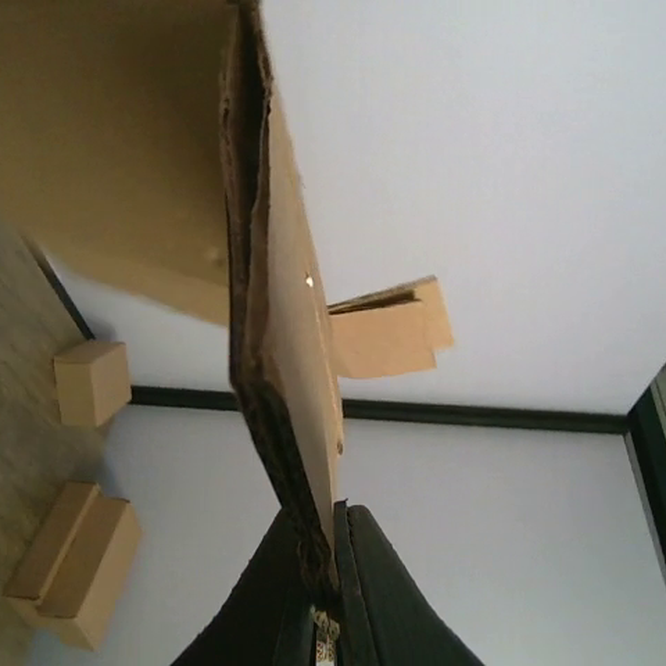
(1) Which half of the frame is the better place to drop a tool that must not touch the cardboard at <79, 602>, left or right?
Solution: Right.
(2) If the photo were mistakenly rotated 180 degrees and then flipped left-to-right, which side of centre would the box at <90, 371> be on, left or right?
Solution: Left.
